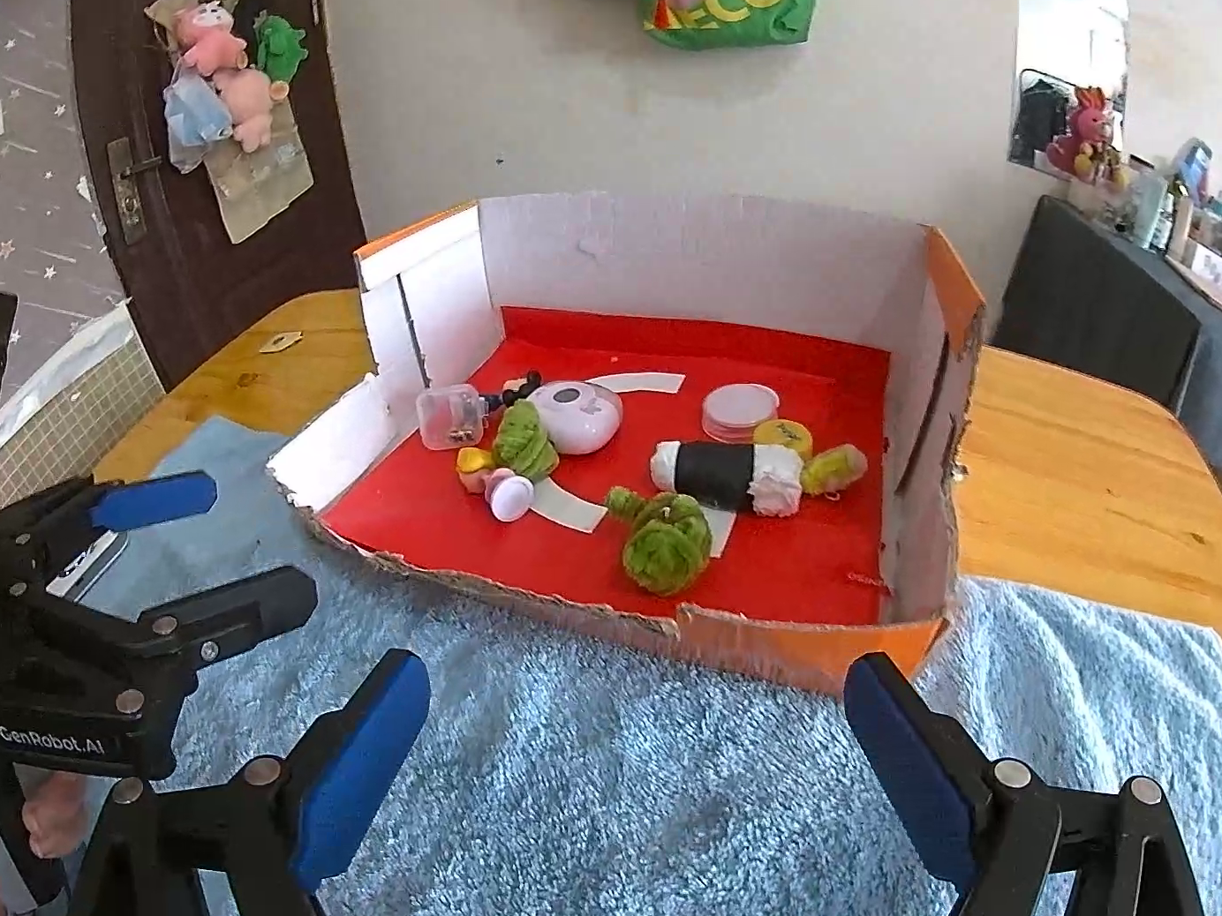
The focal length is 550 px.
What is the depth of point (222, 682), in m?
0.184
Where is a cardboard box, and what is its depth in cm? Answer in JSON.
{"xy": [850, 311], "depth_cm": 27.3}
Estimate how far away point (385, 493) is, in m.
0.259
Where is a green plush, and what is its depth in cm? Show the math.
Position in the image: (522, 446)
Edge pixels: (505, 410), (538, 481)
Span in the image = sqrt((538 - 505)^2 + (481 - 410)^2) = 78 px
Physical span ≈ 3.6 cm
Depth = focal length * physical span / span in the image = 550 * 3.6 / 78 = 25.4 cm
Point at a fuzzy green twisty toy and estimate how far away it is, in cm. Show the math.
Position in the image: (669, 545)
Edge pixels: (652, 500), (679, 591)
Span in the image = sqrt((679 - 652)^2 + (591 - 500)^2) = 95 px
Physical span ≈ 3.5 cm
Depth = focal length * physical span / span in the image = 550 * 3.5 / 95 = 20.3 cm
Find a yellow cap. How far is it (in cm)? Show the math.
Position in the image: (787, 434)
Edge pixels: (756, 426), (812, 445)
Span in the image = sqrt((812 - 756)^2 + (445 - 426)^2) = 59 px
Physical span ≈ 2.9 cm
Depth = focal length * physical span / span in the image = 550 * 2.9 / 59 = 27.0 cm
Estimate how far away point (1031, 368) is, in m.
0.335
